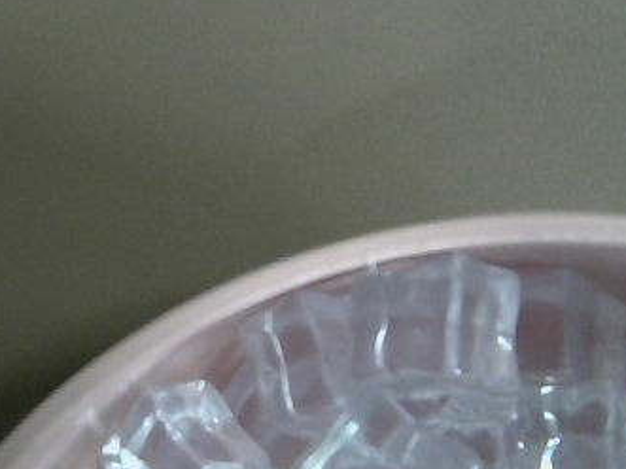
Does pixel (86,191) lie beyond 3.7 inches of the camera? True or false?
True.
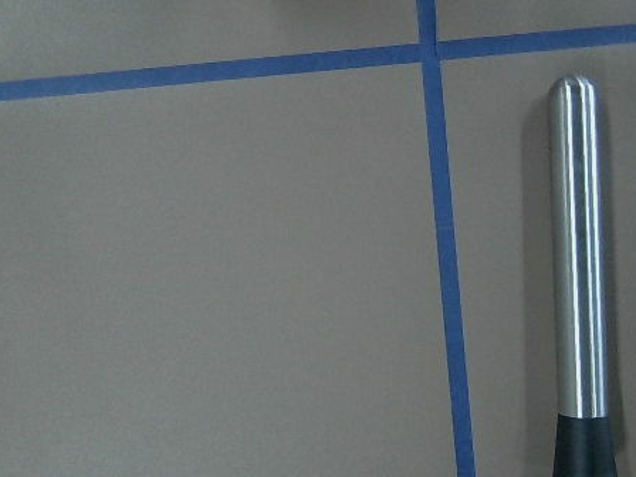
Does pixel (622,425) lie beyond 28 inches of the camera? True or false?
False.
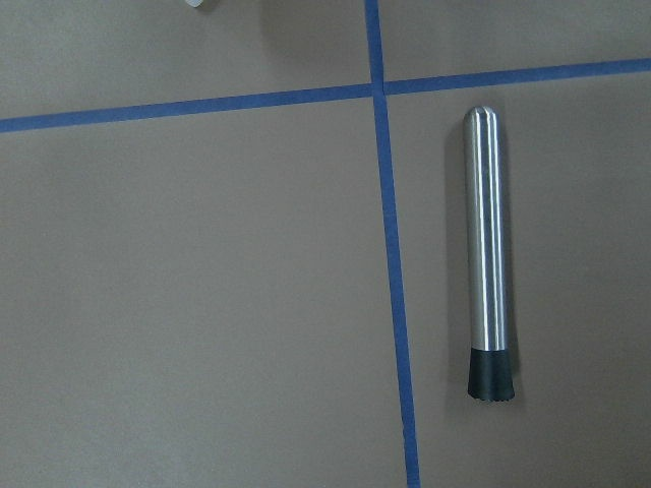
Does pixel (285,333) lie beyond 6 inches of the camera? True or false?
True.
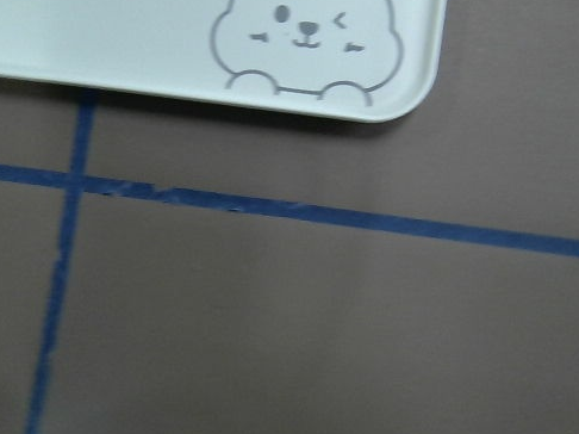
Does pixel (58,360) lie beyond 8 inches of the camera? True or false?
True.
